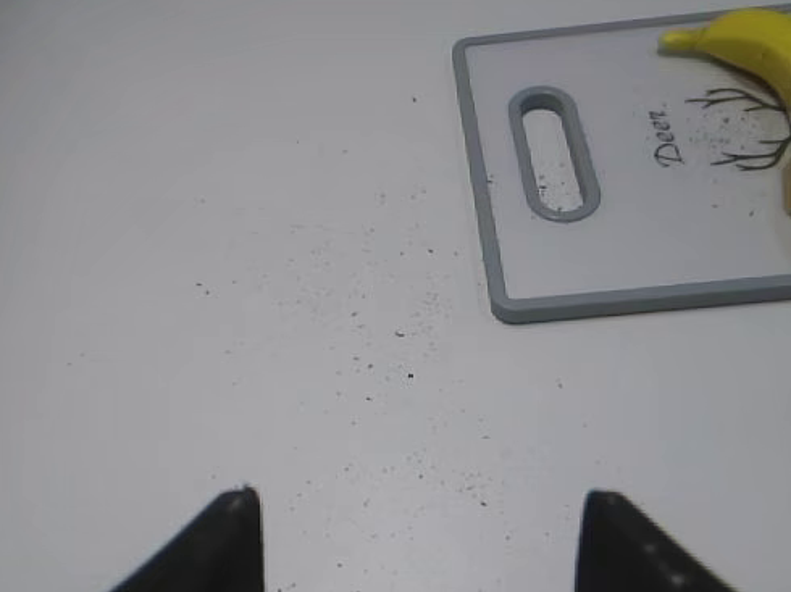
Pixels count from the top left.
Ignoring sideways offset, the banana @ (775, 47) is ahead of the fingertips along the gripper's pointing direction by 376 millimetres.
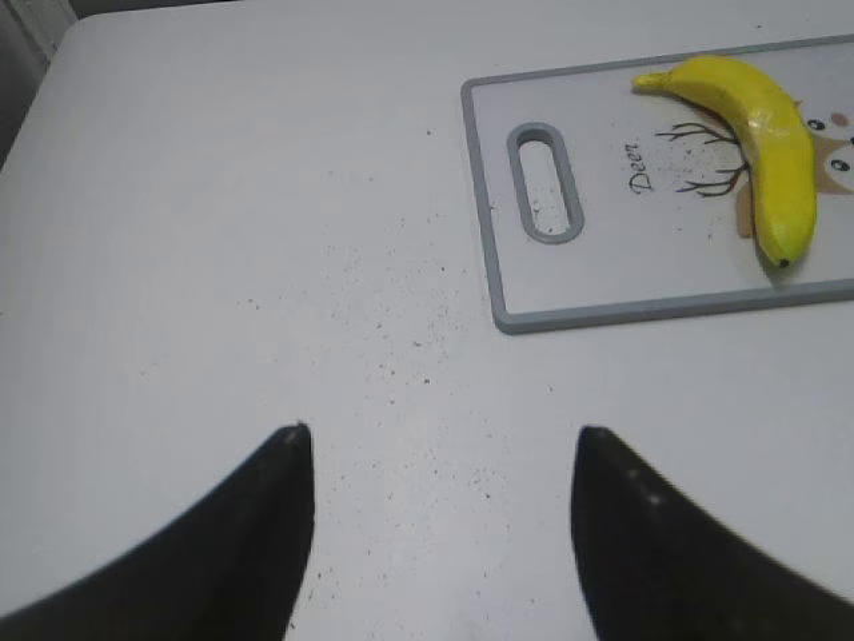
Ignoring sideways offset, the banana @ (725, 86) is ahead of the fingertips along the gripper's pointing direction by 366 millimetres.
